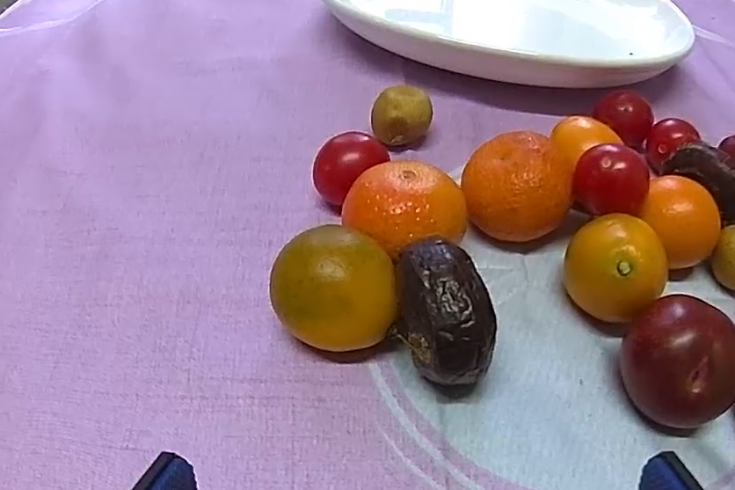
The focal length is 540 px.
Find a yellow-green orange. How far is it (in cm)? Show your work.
Position in the image: (334, 288)
Opposite edges: (329, 224), (336, 354)
Size in the image = √((336 - 329)² + (354 - 224)²) = 130 px
Actual size ≈ 3.9 cm
Depth = focal length × actual size / size in the image = 540 × 3.9 / 130 = 16.2 cm
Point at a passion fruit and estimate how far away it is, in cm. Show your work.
Position in the image: (447, 312)
Opposite edges: (446, 241), (446, 389)
Size in the image = 389 - 241 = 148 px
Actual size ≈ 4.1 cm
Depth = focal length × actual size / size in the image = 540 × 4.1 / 148 = 15.0 cm
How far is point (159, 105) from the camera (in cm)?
25.8
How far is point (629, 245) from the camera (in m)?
0.16
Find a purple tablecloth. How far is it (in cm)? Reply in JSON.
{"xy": [73, 187], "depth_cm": 21.7}
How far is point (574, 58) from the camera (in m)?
0.23
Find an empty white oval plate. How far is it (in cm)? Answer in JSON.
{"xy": [504, 11], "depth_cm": 33.8}
